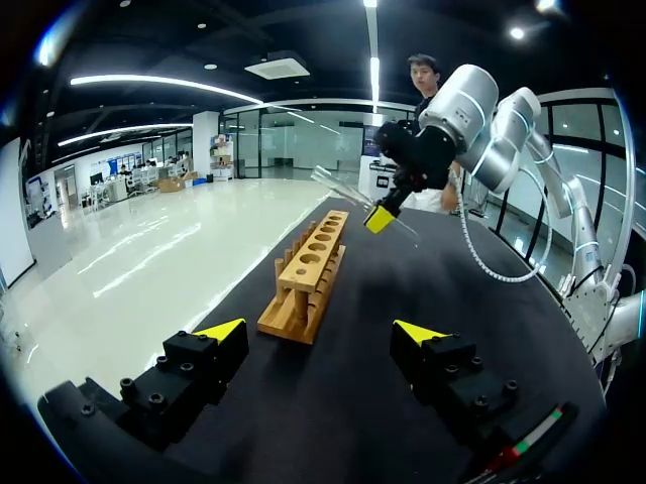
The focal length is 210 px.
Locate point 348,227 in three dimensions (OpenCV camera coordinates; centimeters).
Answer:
(5.9, -5.3, 60.0)

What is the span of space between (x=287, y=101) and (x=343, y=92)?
163.6cm

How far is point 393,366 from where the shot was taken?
19.6 cm

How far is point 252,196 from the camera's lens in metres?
4.160

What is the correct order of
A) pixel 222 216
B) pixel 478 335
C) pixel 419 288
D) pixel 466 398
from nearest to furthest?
1. pixel 466 398
2. pixel 478 335
3. pixel 419 288
4. pixel 222 216

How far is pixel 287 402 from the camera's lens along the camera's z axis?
156 millimetres

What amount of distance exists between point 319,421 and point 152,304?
73.36 inches

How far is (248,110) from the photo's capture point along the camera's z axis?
5029mm

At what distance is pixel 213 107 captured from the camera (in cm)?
440.5

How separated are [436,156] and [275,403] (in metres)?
0.360

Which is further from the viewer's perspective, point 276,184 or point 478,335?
point 276,184

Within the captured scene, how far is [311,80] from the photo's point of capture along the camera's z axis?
345.8 cm

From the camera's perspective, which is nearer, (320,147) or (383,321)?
(383,321)

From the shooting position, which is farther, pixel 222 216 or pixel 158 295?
pixel 222 216

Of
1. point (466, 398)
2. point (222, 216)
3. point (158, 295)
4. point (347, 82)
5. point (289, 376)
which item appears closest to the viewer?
point (466, 398)

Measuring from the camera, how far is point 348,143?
208.53 inches

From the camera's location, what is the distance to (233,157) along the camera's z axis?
18.382 feet

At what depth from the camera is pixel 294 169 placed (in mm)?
5642

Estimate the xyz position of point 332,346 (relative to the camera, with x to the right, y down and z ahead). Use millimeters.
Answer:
(5, 115, 225)

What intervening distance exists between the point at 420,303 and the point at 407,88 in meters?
4.775

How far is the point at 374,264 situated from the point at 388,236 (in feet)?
0.572

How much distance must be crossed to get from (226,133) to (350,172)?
3.987 metres

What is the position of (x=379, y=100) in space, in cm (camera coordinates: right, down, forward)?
(124.3, -355.5, 418.2)
